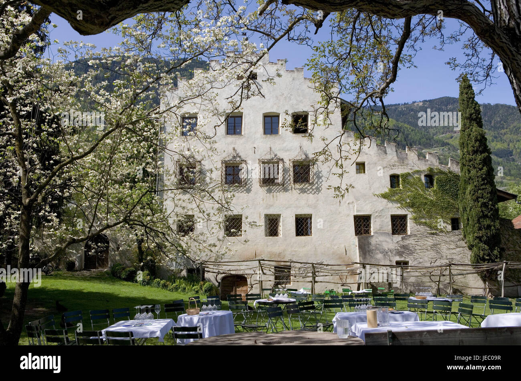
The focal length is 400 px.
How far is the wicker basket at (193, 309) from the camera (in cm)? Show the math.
Edges: (192, 297), (192, 315)
True span ≈ 39.8 cm
Span in the image = 315 - 297 = 18 px
Depth = focal length × true span / span in the image = 400 × 39.8 / 18 = 884.4 cm
